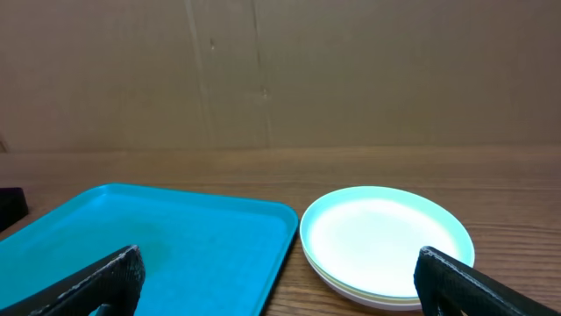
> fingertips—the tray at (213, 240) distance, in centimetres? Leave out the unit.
31.1
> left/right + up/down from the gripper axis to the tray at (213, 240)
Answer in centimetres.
8.9 to the left / 19.0 down
